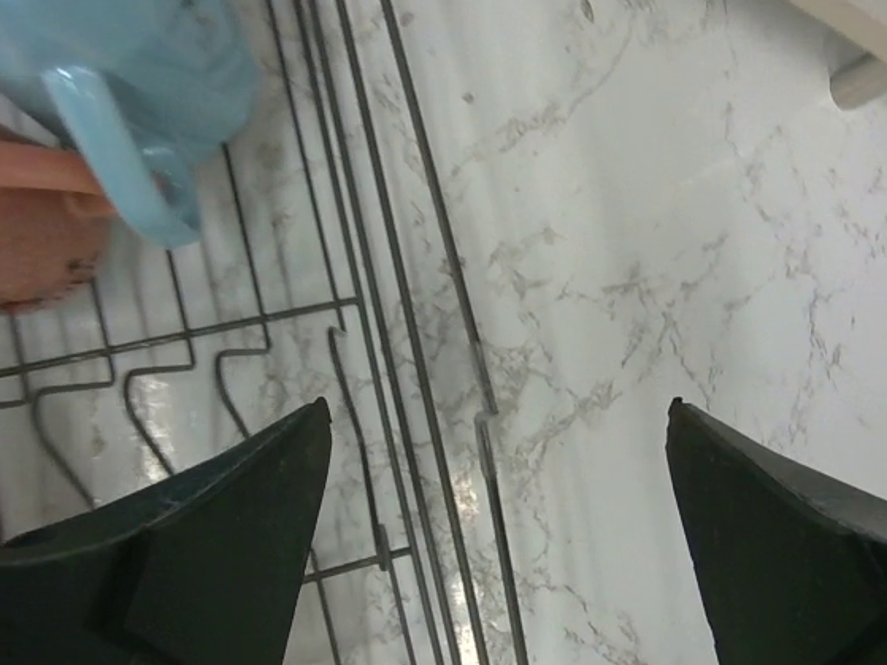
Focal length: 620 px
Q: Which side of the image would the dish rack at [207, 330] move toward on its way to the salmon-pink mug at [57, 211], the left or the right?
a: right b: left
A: b
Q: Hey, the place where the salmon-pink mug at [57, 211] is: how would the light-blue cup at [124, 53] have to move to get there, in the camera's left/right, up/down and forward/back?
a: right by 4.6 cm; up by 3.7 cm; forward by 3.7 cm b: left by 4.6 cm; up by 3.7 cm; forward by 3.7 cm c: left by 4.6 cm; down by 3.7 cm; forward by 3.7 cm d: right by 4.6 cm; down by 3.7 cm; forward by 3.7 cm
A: c
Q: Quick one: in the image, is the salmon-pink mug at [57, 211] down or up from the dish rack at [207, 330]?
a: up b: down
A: a
